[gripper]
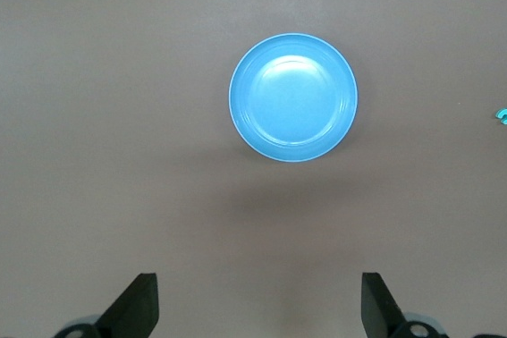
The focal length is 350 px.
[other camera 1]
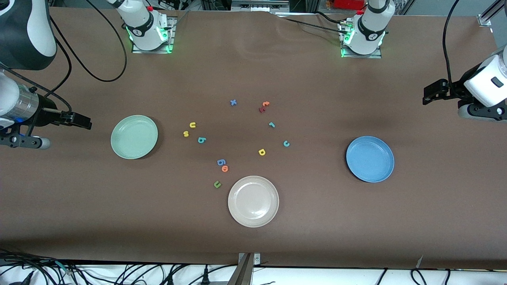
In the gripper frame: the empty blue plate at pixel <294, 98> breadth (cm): 20
